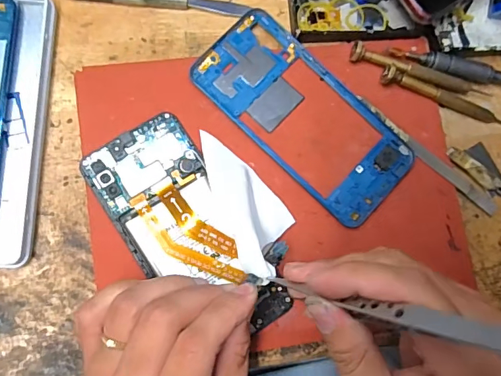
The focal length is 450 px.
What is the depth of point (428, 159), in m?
0.317
